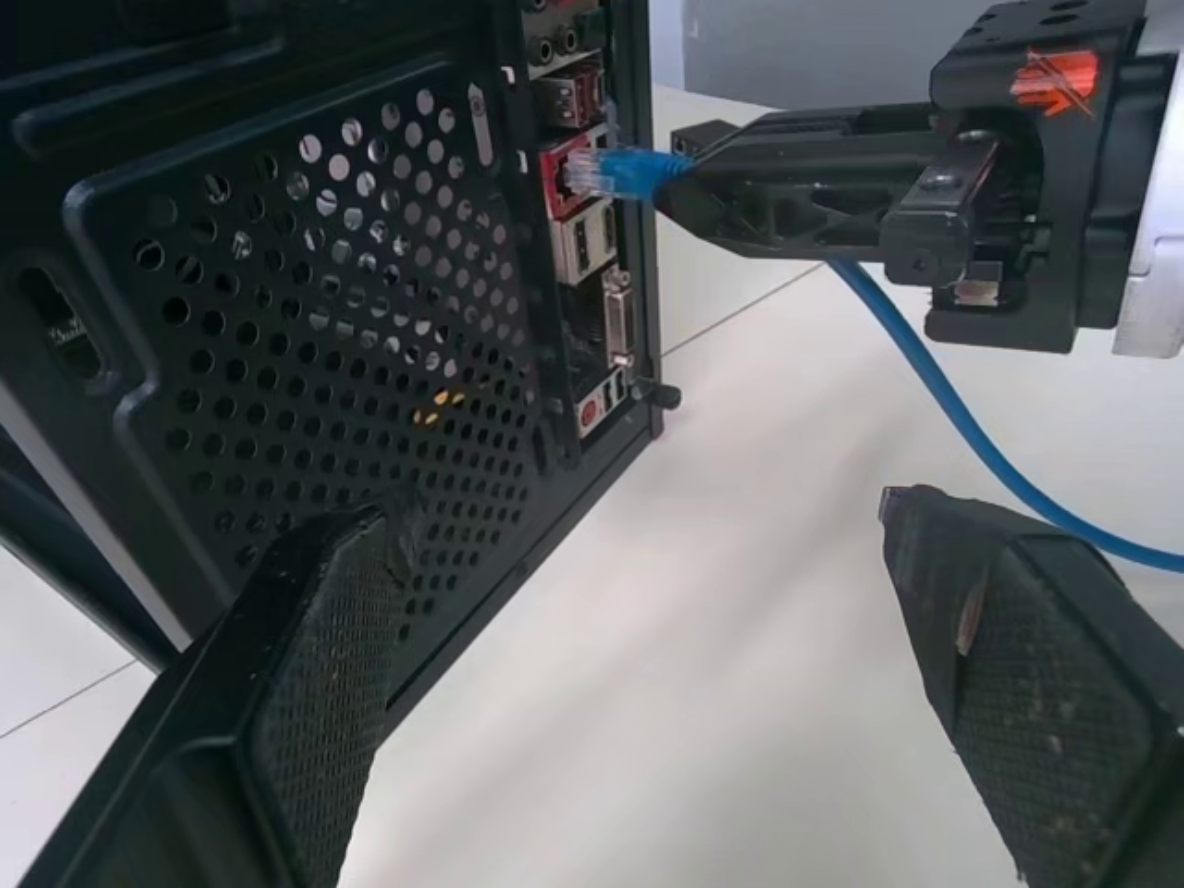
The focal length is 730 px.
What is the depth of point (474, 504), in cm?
22.3
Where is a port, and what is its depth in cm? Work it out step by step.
Position in the image: (581, 241)
Edge pixels: (579, 211), (589, 275)
Size in pixels = sqrt((589 - 579)^2 + (275 - 211)^2) = 65 px
Actual size: about 2.1 cm
Distance = focal length * actual size / size in pixels = 730 * 2.1 / 65 = 23.6 cm
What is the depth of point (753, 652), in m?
0.232
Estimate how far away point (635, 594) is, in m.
0.256
